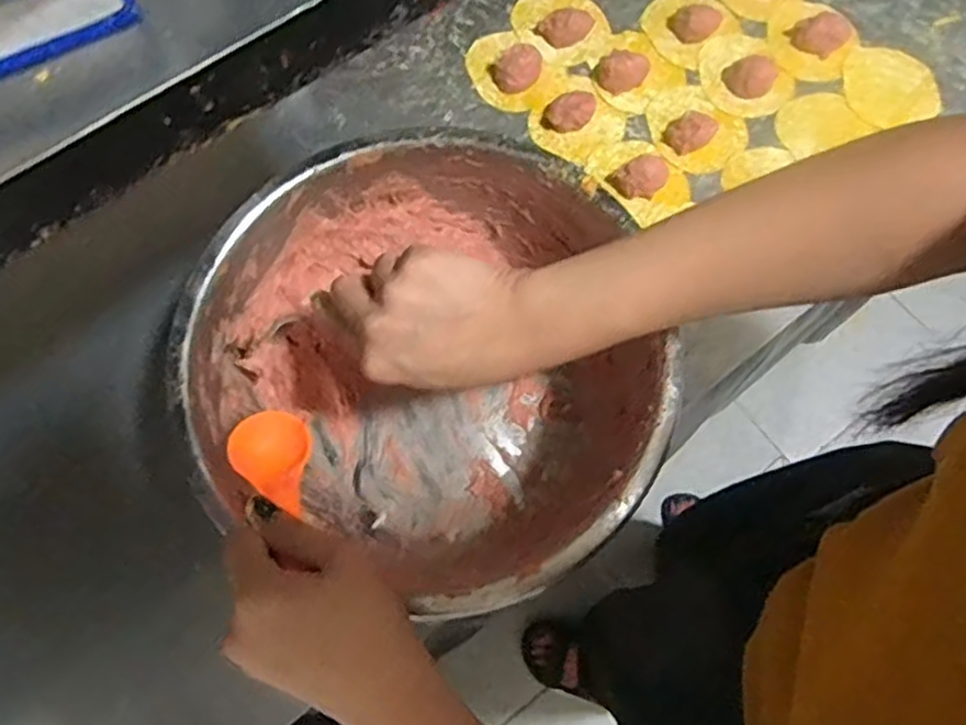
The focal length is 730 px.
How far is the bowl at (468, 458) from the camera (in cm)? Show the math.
Opposite edges: (176, 378), (679, 378)
True size ~ 32.3 cm
Apparent size = 679 - 176 = 503 px
Distance from the camera = focal length * true size / apparent size = 730 * 32.3 / 503 = 46.9 cm
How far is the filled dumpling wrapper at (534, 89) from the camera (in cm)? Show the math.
Opposite edges: (465, 53), (544, 100)
True size ~ 7.8 cm
Apparent size = sqrt((544 - 465)**2 + (100 - 53)**2) = 92 px
Distance from the camera = focal length * true size / apparent size = 730 * 7.8 / 92 = 61.9 cm
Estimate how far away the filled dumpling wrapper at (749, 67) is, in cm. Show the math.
Opposite edges: (699, 78), (793, 79)
True size ~ 8.1 cm
Apparent size = sqrt((793 - 699)**2 + (79 - 78)**2) = 94 px
Distance from the camera = focal length * true size / apparent size = 730 * 8.1 / 94 = 62.9 cm
